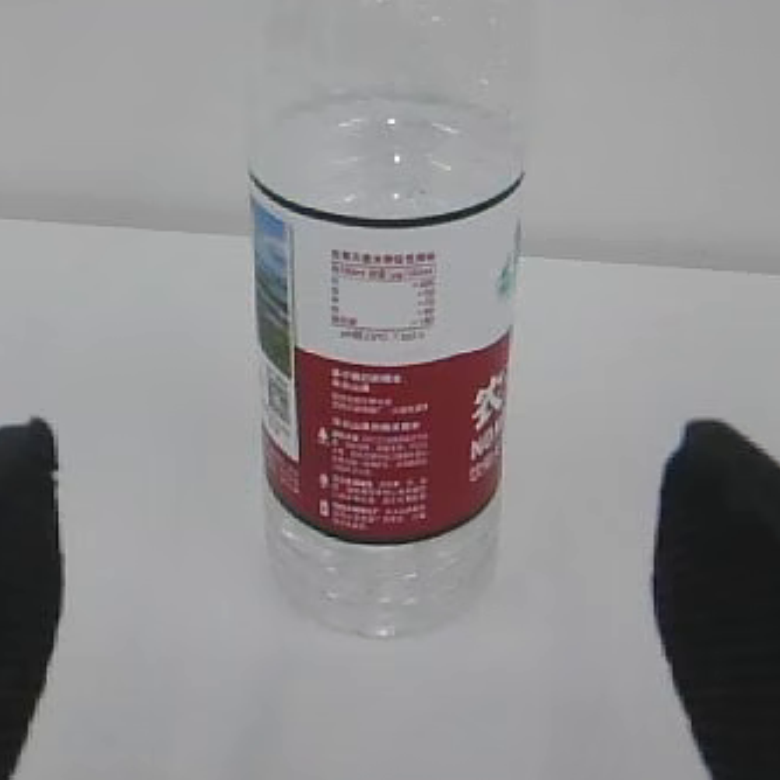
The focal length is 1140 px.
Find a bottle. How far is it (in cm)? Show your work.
Pixel: (386, 134)
Edges: (250, 165), (521, 177)
Apparent span = √((521 - 250)² + (177 - 165)²) = 271 px
Physical span ≈ 5.7 cm
Depth = focal length · physical span / apparent span = 1140 · 5.7 / 271 = 24.0 cm
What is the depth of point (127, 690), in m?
0.279
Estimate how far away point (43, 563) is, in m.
0.108
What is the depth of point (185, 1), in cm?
43.8
